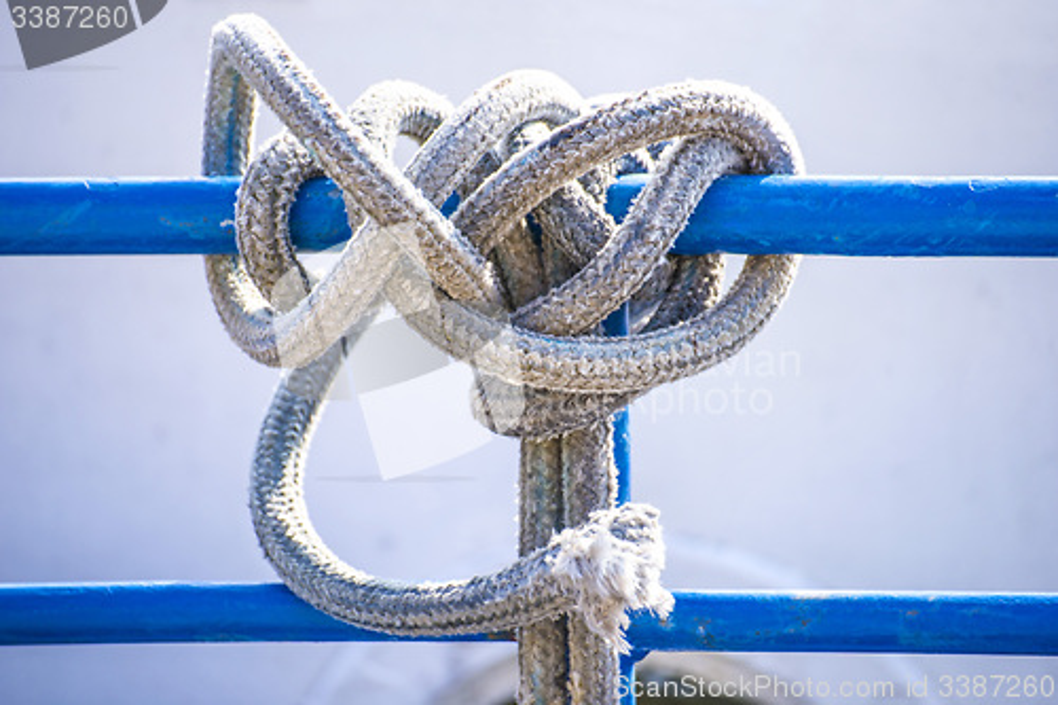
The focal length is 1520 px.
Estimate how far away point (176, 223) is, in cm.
94.3
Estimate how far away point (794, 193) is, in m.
0.925
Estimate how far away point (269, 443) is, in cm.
107.8
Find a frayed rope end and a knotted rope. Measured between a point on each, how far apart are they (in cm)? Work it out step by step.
Frayed rope end: pixel (612, 568), depth: about 87.4 cm
Knotted rope: pixel (489, 316), depth: about 92.1 cm
Offset across the image: about 16.2 cm
Depth offset = 92.1 - 87.4 = 4.7 cm
Distance = sqrt(offset across the image^2 + depth offset^2) = sqrt(16.2^2 + 4.7^2) = 16.9 cm
